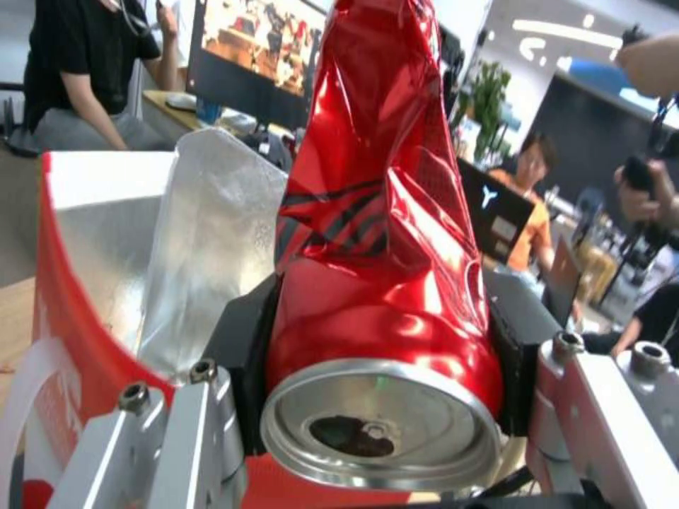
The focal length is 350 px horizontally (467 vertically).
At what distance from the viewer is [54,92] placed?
1.547m

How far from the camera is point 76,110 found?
61.55 inches

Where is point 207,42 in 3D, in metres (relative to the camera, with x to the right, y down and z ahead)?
(-0.453, -0.572, 1.204)

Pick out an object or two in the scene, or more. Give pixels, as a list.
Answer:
- takeout bag (106, 232)

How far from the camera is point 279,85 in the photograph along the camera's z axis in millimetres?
1347

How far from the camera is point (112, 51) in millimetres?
1585

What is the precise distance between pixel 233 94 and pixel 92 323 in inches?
49.55

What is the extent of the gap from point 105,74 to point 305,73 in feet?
3.209

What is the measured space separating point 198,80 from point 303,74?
15.33 inches

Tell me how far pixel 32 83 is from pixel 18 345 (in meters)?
1.592

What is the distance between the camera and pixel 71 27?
4.748 ft

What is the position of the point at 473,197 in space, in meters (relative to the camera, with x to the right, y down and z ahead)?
(0.567, -0.203, 1.471)

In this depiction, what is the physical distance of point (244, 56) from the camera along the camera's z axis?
49.85 inches

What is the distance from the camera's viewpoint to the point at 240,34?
4.060ft

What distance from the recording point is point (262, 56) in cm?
129.1
